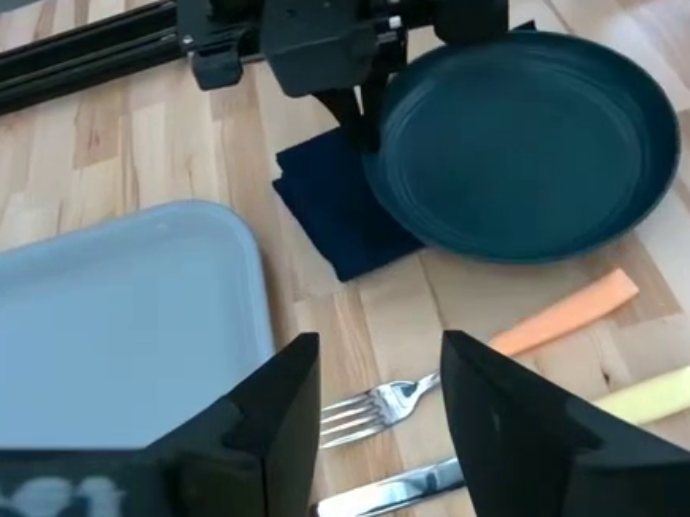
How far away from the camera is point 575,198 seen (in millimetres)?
325

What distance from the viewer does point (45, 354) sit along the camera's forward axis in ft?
1.162

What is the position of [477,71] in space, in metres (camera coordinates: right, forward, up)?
(0.095, 0.373, 0.135)

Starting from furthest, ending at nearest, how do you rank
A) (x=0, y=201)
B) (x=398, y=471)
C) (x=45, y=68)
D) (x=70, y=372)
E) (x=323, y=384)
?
(x=45, y=68) > (x=0, y=201) > (x=70, y=372) > (x=323, y=384) > (x=398, y=471)

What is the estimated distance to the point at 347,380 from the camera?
1.015ft

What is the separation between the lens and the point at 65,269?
388 millimetres

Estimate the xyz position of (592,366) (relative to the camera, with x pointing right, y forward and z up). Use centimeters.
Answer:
(13.9, 28.7, -6.0)

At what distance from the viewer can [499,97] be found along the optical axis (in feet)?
1.200

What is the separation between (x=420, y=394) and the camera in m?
0.296

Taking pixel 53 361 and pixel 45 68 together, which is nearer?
pixel 53 361

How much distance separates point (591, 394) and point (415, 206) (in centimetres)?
15.5

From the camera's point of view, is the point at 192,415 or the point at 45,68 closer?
the point at 192,415

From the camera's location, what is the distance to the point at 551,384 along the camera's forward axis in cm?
7.9

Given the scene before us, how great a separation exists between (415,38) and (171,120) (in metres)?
0.227

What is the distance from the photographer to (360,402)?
300 mm

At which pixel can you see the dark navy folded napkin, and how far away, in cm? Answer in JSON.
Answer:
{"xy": [339, 206], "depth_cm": 36.6}

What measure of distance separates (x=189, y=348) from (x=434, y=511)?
0.593 ft

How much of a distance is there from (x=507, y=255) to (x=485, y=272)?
2.1 centimetres
